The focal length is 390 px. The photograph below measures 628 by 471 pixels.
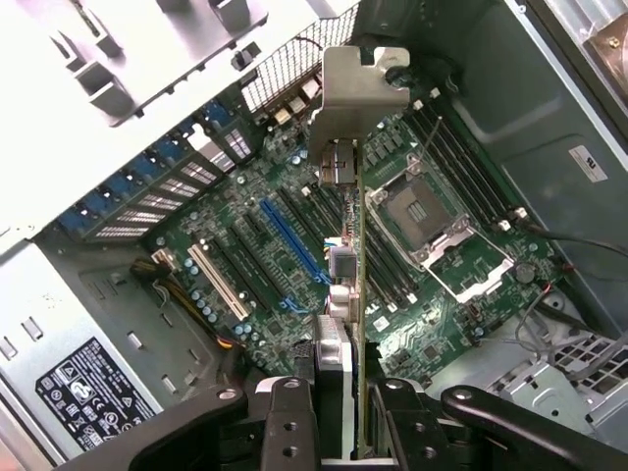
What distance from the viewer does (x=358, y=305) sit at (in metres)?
0.138

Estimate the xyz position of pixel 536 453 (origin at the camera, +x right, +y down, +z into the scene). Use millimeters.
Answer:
(48, 46, 82)

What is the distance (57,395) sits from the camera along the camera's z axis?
0.238 metres

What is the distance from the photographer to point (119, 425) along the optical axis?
9.40 inches

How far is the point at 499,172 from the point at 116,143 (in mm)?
342

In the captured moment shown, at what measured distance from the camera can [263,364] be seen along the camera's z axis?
382 mm

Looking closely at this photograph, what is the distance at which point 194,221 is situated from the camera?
1.254 ft

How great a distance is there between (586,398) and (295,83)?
1.217ft

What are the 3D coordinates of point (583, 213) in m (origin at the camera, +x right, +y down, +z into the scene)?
(0.225, -0.022, 0.318)

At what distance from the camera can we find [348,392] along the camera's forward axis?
12.3 centimetres

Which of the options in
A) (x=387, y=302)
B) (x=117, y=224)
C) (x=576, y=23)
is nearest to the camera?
(x=117, y=224)

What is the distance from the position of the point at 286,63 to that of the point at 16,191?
0.315 meters

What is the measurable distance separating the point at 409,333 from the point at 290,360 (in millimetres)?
122

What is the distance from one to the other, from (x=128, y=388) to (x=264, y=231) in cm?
18.7

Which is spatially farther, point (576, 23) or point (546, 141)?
point (576, 23)

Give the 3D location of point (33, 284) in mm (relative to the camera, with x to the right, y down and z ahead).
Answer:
(-173, 27, 237)

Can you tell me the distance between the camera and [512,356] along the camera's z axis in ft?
1.311

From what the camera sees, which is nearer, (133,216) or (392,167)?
(133,216)

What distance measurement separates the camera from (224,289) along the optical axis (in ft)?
1.213

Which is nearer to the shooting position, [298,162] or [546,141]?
[546,141]

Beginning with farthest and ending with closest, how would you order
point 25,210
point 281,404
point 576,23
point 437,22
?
point 576,23, point 437,22, point 25,210, point 281,404

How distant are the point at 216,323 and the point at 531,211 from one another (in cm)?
33.2

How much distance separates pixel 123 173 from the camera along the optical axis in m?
0.265
